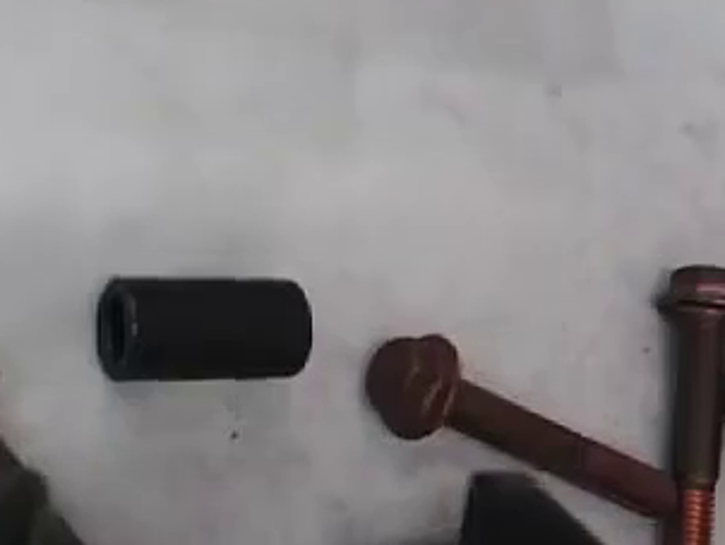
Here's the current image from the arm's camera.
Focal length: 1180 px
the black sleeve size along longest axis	3.7 cm
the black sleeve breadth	1.7 cm
